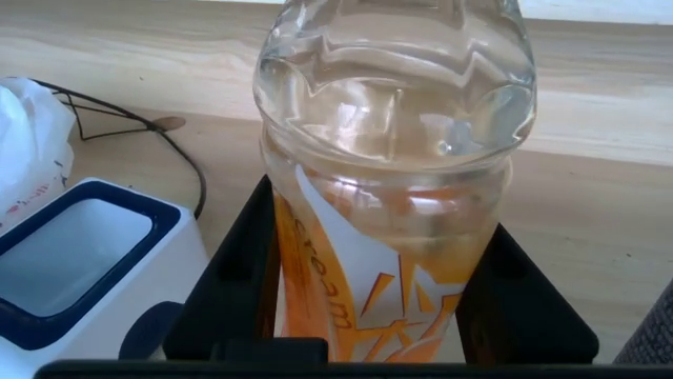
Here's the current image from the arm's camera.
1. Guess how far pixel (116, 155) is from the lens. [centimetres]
Depth: 40.1 centimetres.
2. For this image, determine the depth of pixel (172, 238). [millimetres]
That's 188 millimetres.
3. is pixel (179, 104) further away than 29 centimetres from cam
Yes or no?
yes
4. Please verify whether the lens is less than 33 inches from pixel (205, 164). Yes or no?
yes
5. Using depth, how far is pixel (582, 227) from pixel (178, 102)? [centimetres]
It comes to 49.1 centimetres.
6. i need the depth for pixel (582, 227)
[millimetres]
Roughly 287 millimetres from the viewpoint.
